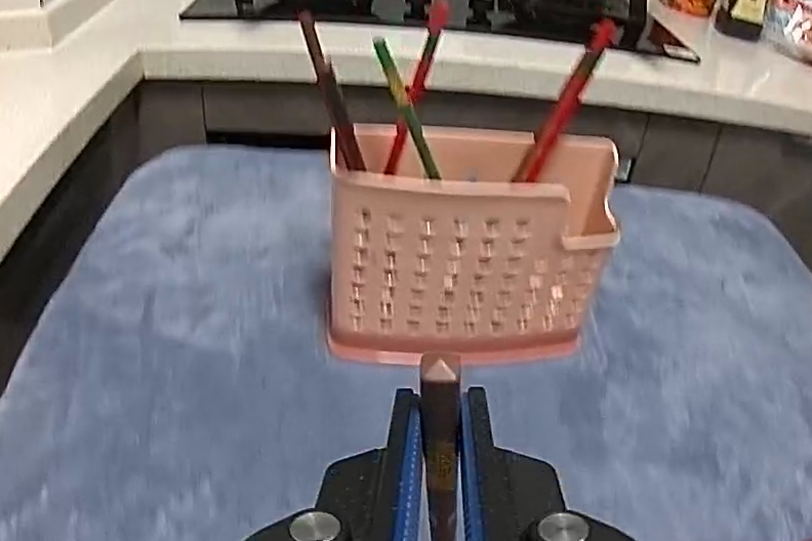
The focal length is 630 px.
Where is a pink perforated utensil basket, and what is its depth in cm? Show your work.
Position in the image: (480, 267)
Edges: (333, 244), (614, 248)
Size in the image = √((614 - 333)² + (248 - 244)²) = 281 px
Physical size ≈ 17.8 cm
Distance = focal length · physical size / size in the image = 630 · 17.8 / 281 = 39.9 cm
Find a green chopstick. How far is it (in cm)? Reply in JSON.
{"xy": [383, 59], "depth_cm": 33.5}
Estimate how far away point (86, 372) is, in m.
0.377
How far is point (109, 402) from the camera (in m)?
0.361
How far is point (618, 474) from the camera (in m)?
0.371
